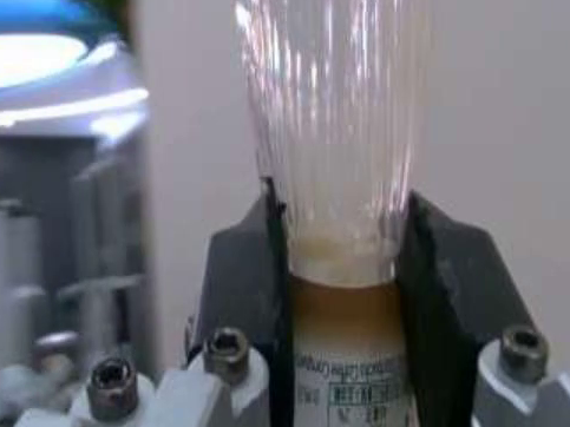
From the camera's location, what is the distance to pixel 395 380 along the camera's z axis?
11.1 cm

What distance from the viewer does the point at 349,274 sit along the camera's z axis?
111 mm

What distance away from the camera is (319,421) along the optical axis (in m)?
0.11

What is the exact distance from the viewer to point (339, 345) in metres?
0.11
